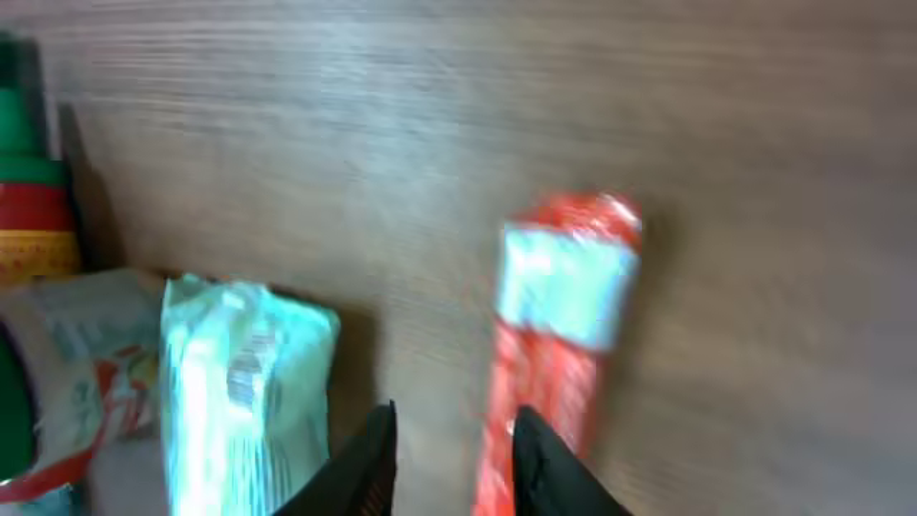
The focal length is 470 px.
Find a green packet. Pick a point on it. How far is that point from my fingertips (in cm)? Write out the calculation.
Where the fingertips would meet: at (453, 427), depth ≈ 9.5 cm
Green packet: at (247, 337), depth ≈ 15.0 cm
Forward = object depth - fingertip depth = 15.0 - 9.5 = 5.5 cm
Right of the fingertips ≈ -6.7 cm
Down from the fingertips ≈ -0.9 cm
Distance = √(forward² + right² + down²) = √(5.5² + (-6.7)² + (-0.9)²) = 8.7 cm
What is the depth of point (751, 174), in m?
0.105
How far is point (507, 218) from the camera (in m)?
0.131
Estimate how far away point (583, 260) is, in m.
0.110
